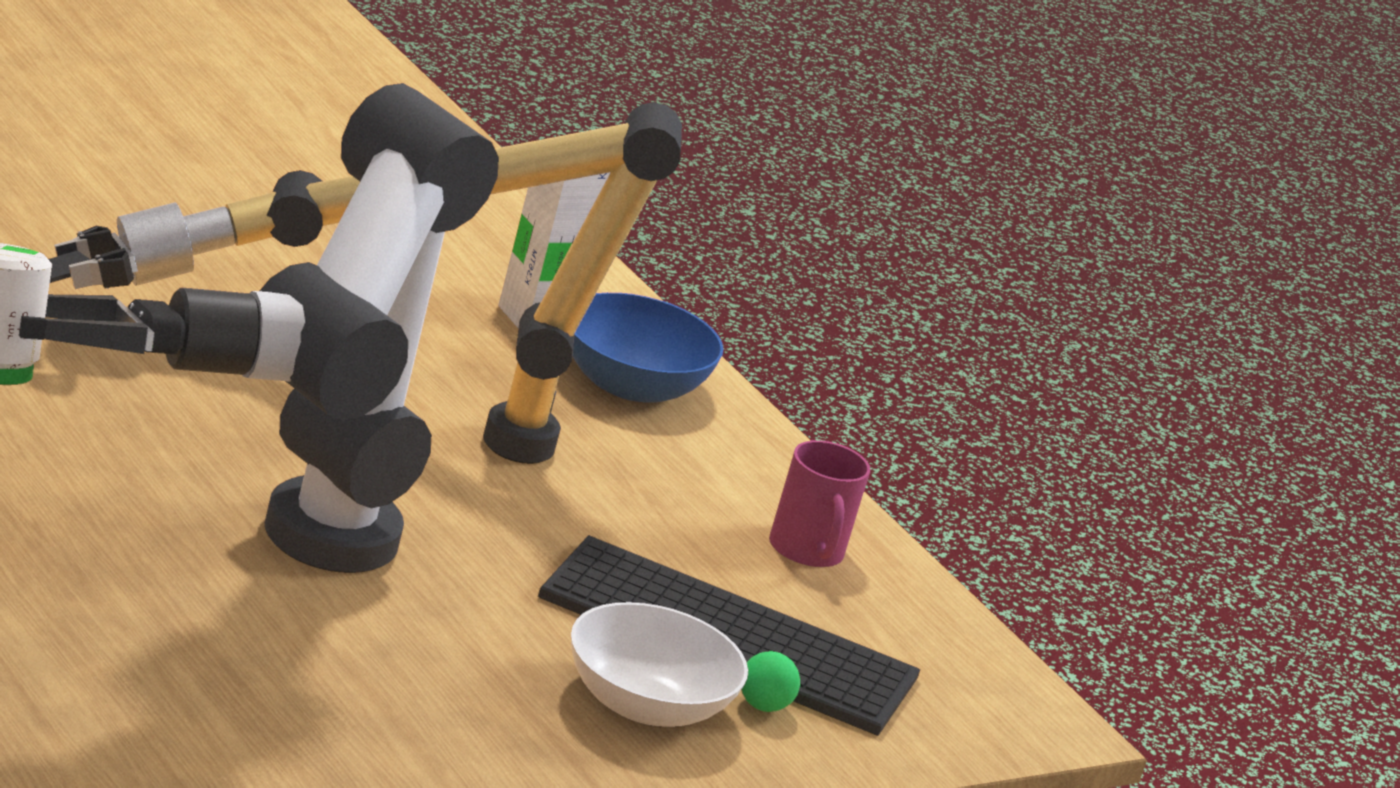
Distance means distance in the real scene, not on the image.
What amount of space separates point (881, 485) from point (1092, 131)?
1.679 m

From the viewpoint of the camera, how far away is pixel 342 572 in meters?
3.926

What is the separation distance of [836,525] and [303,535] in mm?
549

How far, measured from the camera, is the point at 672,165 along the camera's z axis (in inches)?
159.52

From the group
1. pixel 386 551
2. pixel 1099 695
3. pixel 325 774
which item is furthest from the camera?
pixel 1099 695

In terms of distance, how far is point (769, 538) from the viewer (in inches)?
164.99

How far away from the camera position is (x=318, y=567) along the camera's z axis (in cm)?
391.9

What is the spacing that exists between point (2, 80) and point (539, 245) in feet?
2.333

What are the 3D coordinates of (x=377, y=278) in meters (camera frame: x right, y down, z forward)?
(-0.286, -0.102, 3.645)

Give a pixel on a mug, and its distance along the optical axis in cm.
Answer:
[819,503], 413.0 cm

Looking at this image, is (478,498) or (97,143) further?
(97,143)

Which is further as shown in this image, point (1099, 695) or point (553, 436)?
point (1099, 695)

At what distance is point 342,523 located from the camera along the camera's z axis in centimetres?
392.7

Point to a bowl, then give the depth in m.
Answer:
[644, 347], 4.465 m

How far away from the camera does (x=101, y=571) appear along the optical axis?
382.2 centimetres

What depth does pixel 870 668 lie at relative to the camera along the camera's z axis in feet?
13.054

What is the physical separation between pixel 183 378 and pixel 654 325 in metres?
0.557

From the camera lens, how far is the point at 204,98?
15.714 ft

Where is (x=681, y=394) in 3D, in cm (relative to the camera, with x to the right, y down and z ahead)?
(-2.0, 0.1, 436.5)
